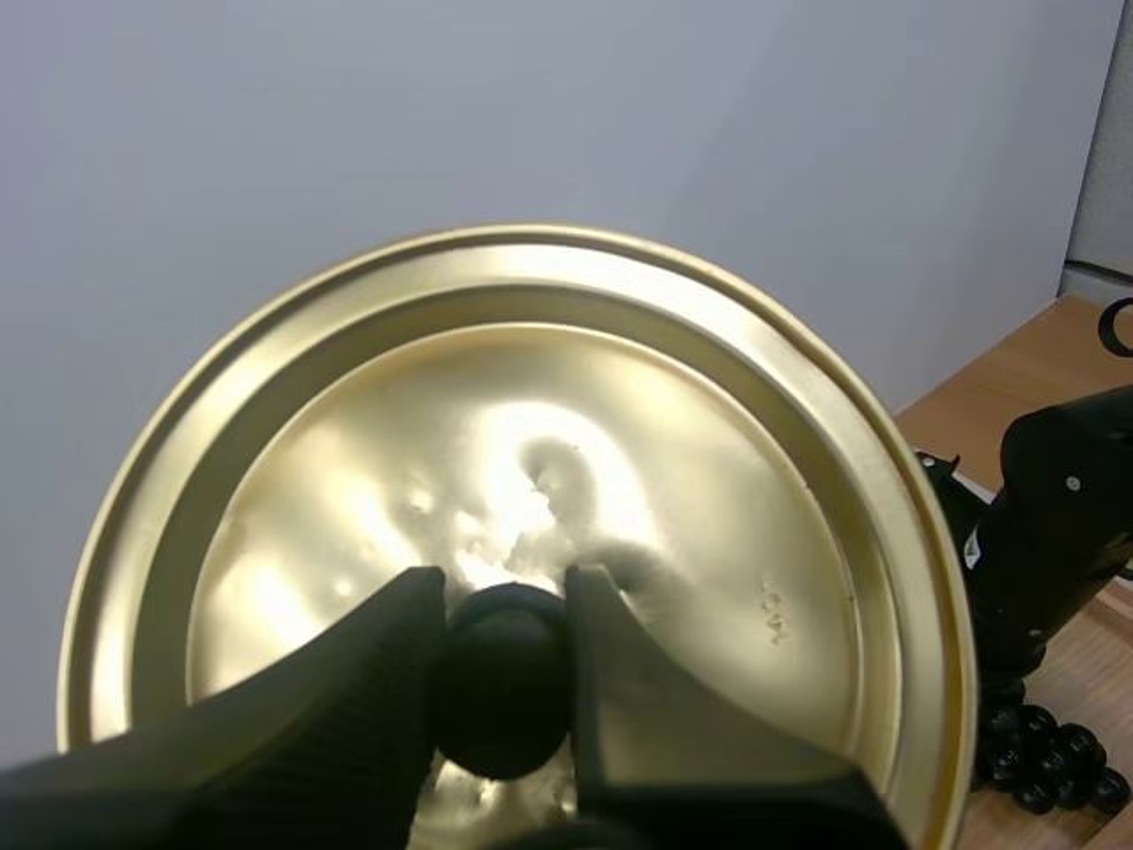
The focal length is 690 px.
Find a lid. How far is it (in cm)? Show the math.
Location: (498, 406)
Edge pixels: (124, 464), (952, 560)
Apparent span = sqrt((952 - 124)**2 + (560 - 464)**2) = 834 px
Physical span ~ 16.0 cm
Depth = focal length * physical span / apparent span = 690 * 16.0 / 834 = 13.2 cm
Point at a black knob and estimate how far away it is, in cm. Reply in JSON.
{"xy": [1107, 788], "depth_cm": 37.5}
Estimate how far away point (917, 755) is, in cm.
12.4
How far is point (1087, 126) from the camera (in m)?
0.59
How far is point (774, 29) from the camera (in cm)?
38.1
